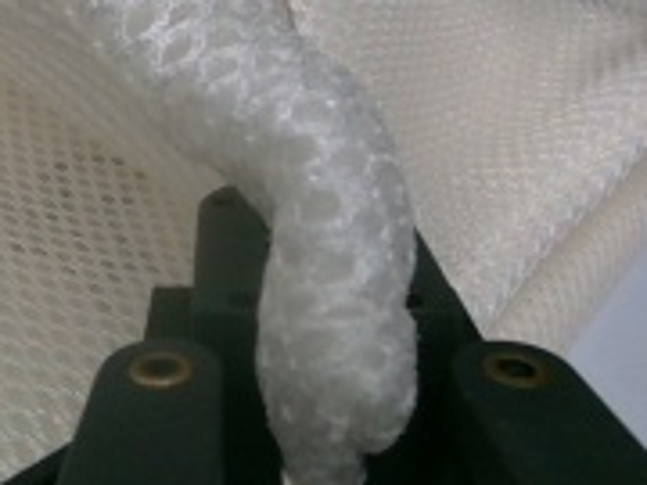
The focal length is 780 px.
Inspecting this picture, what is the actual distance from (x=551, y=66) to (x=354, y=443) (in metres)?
0.162

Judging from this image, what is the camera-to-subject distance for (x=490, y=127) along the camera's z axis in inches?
7.64

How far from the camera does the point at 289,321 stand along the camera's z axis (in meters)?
0.073

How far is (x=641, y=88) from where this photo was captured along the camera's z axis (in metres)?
0.210

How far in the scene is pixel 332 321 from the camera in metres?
0.072

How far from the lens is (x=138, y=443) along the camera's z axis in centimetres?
6.2

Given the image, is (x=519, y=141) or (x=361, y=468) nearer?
(x=361, y=468)

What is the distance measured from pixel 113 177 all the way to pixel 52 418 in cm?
5.1

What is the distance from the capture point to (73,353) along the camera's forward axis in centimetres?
12.8

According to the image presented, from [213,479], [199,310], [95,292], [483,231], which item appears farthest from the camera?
[483,231]

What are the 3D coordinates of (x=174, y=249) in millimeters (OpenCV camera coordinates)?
(-28, 1, 145)

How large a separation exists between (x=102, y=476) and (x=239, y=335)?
0.024 meters

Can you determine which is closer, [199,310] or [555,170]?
[199,310]

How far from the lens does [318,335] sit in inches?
2.83

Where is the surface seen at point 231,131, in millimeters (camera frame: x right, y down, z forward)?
(-10, -12, 82)

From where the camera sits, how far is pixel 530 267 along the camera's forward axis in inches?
7.12

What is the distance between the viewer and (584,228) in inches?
7.69

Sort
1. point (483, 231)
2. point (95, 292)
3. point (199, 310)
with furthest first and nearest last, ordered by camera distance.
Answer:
point (483, 231)
point (95, 292)
point (199, 310)

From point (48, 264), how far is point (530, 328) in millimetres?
109

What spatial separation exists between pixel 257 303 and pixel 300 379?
0.011 m

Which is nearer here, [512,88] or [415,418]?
[415,418]

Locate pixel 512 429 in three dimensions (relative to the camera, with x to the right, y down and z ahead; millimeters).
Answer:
(15, 15, 66)

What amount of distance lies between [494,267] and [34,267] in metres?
0.095
